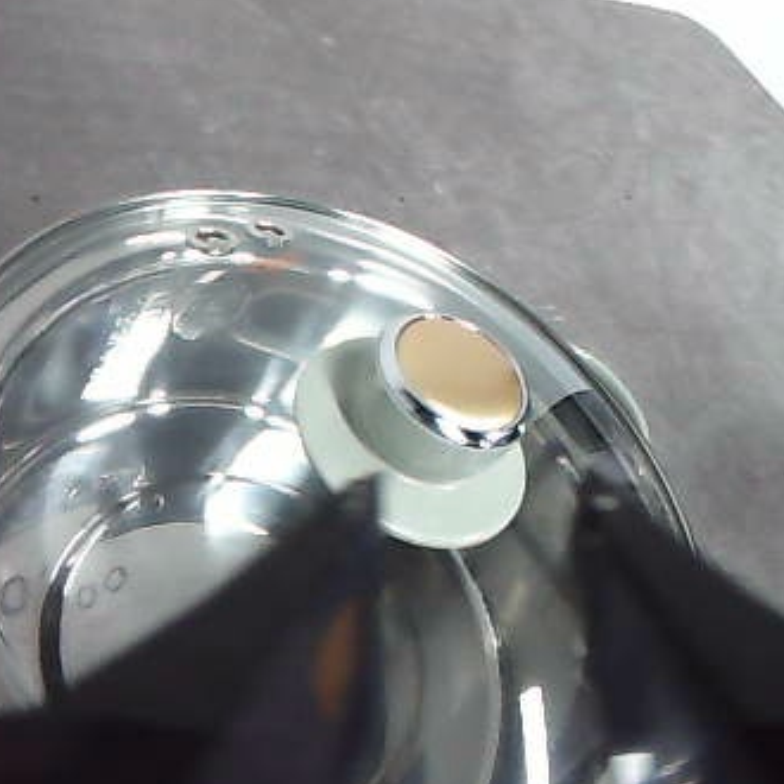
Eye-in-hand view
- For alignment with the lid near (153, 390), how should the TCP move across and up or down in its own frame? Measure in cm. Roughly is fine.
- Move the gripper 11 cm to the left and 8 cm down.
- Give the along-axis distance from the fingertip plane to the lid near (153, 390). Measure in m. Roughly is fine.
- 0.21 m.
